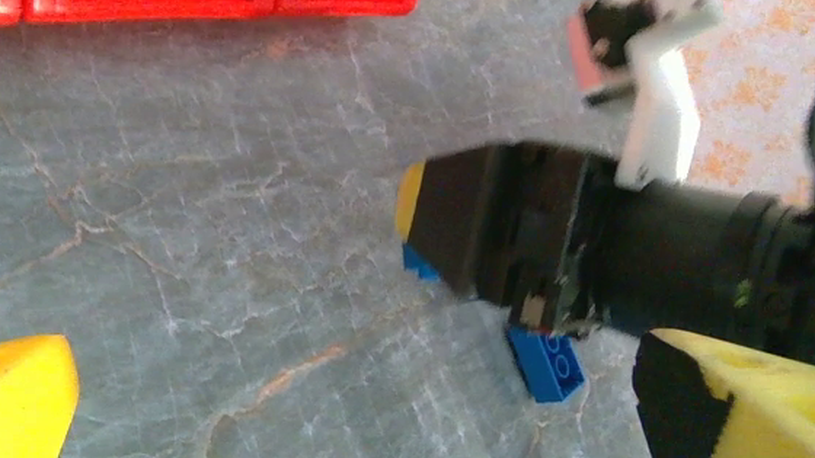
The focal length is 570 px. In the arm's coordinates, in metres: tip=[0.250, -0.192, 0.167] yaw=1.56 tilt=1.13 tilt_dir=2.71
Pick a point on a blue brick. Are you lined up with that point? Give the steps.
Blue brick: at (546, 359)
Where the gripper would land if it went straight down: (64, 422)
Offset right in the image ~ 0.260 m
Offset up in the image ~ 0.045 m
Image right, in the arm's axes = (cos(yaw), sin(yaw)) = (cos(1.56), sin(1.56)) = (0.011, 1.000)
Image up, in the arm's axes = (-sin(yaw), cos(yaw)) = (-1.000, 0.011)
Move = offset right * image right + offset up * image up = 0.260 * (0.011, 1.000) + 0.045 * (-1.000, 0.011) = (-0.042, 0.260) m
Target = tip + move = (0.250, -0.192) + (-0.042, 0.260) = (0.208, 0.068) m
Length of the move = sqrt((-0.042)**2 + 0.260**2) = 0.263 m
Lined up (within 0.02 m)? 0.263 >= 0.02, so no
